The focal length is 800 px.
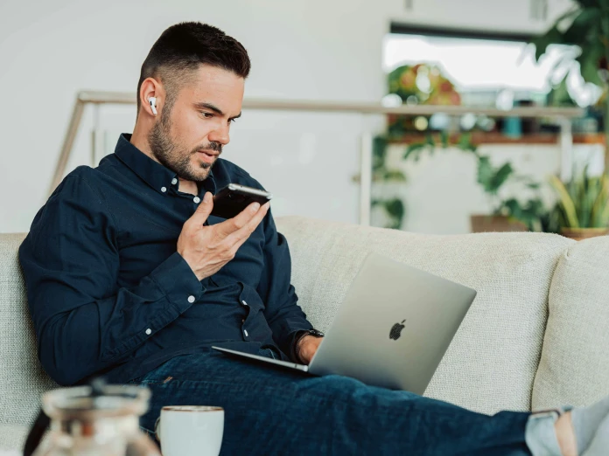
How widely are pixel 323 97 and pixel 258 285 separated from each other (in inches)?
162

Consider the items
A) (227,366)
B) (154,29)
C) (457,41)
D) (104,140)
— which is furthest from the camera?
(457,41)

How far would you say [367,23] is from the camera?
5936 millimetres

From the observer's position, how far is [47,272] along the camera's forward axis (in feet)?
4.83

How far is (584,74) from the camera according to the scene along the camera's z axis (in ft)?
14.2

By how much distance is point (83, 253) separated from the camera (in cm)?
150

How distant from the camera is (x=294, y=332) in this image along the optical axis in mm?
1712

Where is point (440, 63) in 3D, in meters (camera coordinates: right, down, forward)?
(1.13, -1.37, 6.65)

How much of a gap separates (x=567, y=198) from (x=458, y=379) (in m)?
2.32

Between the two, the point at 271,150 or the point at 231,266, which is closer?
the point at 231,266

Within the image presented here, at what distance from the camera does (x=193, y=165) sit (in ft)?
5.69

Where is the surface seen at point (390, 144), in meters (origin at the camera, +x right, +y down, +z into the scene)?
(0.53, -0.51, 4.88)

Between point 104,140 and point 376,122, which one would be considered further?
point 376,122

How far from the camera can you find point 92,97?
9.95 feet

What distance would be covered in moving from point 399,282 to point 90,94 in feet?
6.98

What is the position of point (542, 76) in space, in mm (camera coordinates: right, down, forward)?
(2060, -1317, 6924)

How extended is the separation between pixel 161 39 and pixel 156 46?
0.02 metres

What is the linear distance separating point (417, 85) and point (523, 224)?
5.38 feet

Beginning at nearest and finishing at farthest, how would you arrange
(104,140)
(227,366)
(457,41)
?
1. (227,366)
2. (104,140)
3. (457,41)

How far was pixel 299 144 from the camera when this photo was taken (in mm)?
4114

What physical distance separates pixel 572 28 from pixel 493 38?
92.1 inches

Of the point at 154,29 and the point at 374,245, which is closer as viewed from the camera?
the point at 374,245

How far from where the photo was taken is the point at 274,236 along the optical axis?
6.19ft
